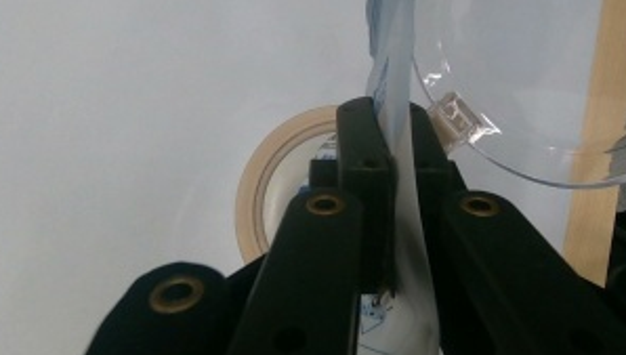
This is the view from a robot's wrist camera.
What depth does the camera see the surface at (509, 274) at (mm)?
61 mm
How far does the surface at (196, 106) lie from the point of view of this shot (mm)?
258 mm
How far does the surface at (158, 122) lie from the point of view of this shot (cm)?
25.6 cm
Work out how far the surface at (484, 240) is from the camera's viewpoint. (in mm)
68 mm
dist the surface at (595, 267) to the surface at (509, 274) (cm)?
26.1 cm
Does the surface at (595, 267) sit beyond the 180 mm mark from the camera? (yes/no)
Yes
